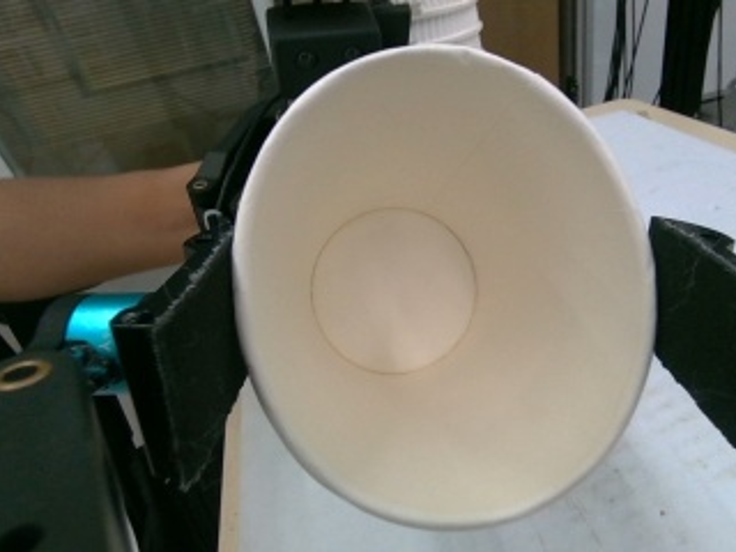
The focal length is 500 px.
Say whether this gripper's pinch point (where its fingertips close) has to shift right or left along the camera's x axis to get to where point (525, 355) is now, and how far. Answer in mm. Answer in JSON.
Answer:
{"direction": "right", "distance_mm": 20}

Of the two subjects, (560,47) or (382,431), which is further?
(560,47)

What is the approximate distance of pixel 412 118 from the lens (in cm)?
10.5

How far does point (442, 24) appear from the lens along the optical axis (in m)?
0.250

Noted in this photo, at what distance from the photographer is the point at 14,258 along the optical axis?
0.334 metres

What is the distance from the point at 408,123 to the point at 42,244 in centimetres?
31.0

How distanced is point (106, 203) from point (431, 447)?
0.965 feet

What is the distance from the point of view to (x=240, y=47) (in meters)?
2.515

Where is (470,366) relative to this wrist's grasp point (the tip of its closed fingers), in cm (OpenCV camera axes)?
(0.9, 1.8, 2.1)

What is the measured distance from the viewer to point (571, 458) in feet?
0.306

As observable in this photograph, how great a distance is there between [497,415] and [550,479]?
2.2 centimetres

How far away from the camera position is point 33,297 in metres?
0.359

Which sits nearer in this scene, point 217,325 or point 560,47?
point 217,325

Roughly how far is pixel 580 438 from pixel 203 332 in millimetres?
73

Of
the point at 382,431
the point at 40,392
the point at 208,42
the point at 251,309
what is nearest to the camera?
the point at 40,392

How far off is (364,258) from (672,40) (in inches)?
60.39

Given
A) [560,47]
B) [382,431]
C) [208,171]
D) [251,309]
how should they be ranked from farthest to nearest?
[560,47]
[208,171]
[382,431]
[251,309]

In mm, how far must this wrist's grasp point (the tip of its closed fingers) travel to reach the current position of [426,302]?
34

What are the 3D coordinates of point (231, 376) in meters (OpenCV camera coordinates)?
(-0.023, 0.017, 0.088)

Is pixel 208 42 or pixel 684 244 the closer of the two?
pixel 684 244

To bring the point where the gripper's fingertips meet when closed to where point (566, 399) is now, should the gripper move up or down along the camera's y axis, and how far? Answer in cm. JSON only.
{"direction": "down", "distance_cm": 2.0}

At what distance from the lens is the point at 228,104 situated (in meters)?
2.654

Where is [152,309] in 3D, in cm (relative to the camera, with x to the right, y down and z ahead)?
(-3.0, 0.5, 7.3)

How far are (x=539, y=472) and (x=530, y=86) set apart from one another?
0.248 feet

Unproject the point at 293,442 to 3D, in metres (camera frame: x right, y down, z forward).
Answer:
(-0.013, 0.029, 0.088)

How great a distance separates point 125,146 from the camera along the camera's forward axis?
2.626 meters

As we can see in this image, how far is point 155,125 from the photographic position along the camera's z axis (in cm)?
260.6
